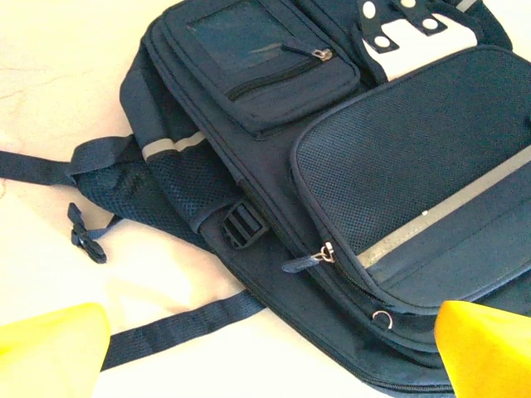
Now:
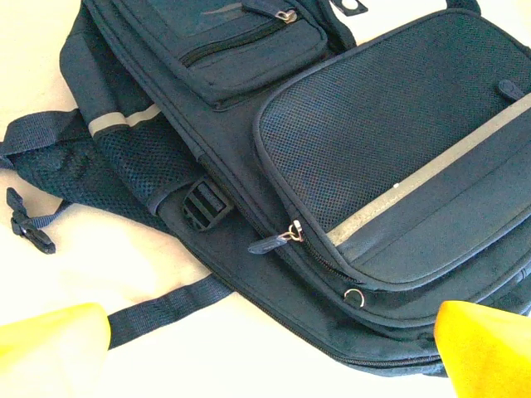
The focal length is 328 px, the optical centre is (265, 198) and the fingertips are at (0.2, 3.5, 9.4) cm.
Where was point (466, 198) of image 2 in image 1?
[495, 227]
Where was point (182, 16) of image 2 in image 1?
[229, 55]
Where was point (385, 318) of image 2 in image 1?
[413, 342]
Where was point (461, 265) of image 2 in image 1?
[491, 293]
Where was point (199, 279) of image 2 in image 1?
[234, 294]
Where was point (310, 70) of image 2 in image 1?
[344, 103]
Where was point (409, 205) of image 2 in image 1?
[438, 232]
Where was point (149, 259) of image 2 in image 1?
[188, 273]
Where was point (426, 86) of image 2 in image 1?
[456, 120]
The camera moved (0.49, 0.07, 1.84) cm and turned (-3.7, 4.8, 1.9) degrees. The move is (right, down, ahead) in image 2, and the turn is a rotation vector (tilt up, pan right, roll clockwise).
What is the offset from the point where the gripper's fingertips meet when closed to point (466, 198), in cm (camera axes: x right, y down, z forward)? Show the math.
Same point in image 1: (495, 227)
Lens distortion: small, but the point shifts too little to triangulate reliably
Depth ≈ 21.8 cm
Right of the camera = (x − centre x) × depth / focal length = (466 − 265) × 21.8 / 328 = 13.4 cm
Down from the camera = (y − centre y) × depth / focal length = (198 − 198) × 21.8 / 328 = 0.0 cm
Offset = (right, down, depth) − fingertips = (13.4, 0.0, 21.8) − (0.2, 3.5, 9.4) = (13.2, -3.5, 12.4) cm
Would the fingertips close on that exact spot? no
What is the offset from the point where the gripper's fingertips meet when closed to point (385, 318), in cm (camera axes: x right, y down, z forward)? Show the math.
Same point in image 1: (413, 342)
Lens distortion: small
Without the rotation = (413, 342) rotated by (3.7, -4.8, -1.9) degrees = (382, 309)
Parallax in y = 309 − 318 = -9 px, too small to triangulate
Depth ≈ 21.0 cm
Right of the camera = (x − centre x) × depth / focal length = (385 − 265) × 21.0 / 328 = 7.7 cm
Down from the camera = (y − centre y) × depth / focal length = (318 − 198) × 21.0 / 328 = 7.7 cm
Offset = (right, down, depth) − fingertips = (7.7, 7.7, 21.0) − (0.2, 3.5, 9.4) = (7.5, 4.2, 11.6) cm
Would the fingertips close on that exact spot? no
